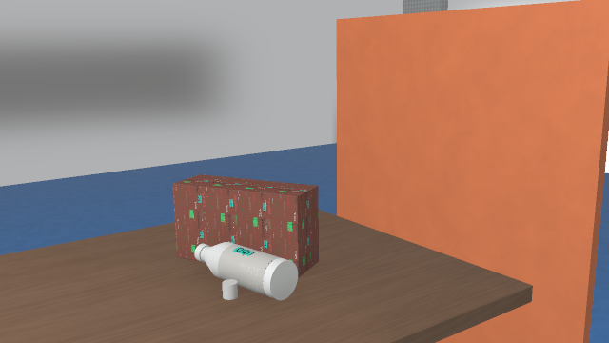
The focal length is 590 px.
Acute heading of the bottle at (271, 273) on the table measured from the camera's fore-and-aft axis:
48°
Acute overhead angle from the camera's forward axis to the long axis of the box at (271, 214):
65°
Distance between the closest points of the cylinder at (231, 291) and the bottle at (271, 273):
0.5 cm
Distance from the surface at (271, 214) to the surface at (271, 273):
13.2 cm
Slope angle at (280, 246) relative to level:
90°
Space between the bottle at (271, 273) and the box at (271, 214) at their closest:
1.4 cm
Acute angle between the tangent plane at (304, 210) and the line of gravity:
0°
